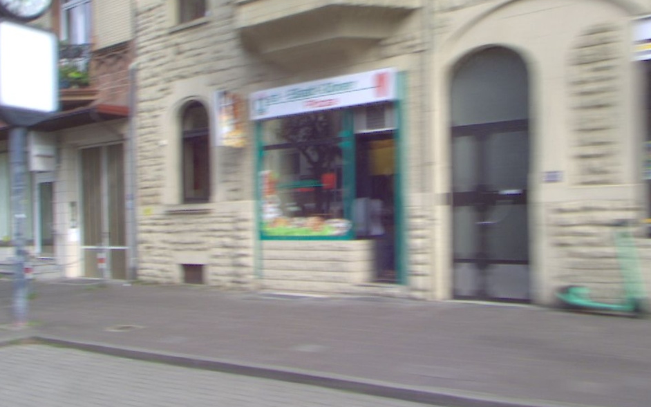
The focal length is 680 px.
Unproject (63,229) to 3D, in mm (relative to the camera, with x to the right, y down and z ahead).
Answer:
(-6407, 619, 16637)

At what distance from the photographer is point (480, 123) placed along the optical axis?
1011cm

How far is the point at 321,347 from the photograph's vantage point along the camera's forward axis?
7280mm

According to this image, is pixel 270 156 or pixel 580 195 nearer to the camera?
pixel 580 195

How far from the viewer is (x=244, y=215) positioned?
41.2 feet

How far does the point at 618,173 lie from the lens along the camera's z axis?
28.3ft

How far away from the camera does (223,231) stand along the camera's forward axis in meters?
13.1

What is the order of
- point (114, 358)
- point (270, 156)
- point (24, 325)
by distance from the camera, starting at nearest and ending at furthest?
point (114, 358), point (24, 325), point (270, 156)

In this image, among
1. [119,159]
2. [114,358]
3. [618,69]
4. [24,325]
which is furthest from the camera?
[119,159]

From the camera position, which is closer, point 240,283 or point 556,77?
point 556,77

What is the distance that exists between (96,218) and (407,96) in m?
9.14

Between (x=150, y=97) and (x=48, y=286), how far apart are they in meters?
4.43

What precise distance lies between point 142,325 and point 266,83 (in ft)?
16.6

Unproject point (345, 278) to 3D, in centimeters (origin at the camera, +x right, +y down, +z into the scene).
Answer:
(33, 120, 1114)

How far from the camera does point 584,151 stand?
890cm

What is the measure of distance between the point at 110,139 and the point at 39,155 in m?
1.83

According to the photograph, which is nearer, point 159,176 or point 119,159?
point 159,176

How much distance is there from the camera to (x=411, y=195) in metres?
10.4

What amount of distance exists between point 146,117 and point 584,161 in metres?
9.34

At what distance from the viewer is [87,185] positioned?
1645 cm

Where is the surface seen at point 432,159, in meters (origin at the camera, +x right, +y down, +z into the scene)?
(1.62, -0.63, 10.20)

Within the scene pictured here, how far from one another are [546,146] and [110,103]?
10.2 m

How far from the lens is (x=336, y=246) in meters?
11.3
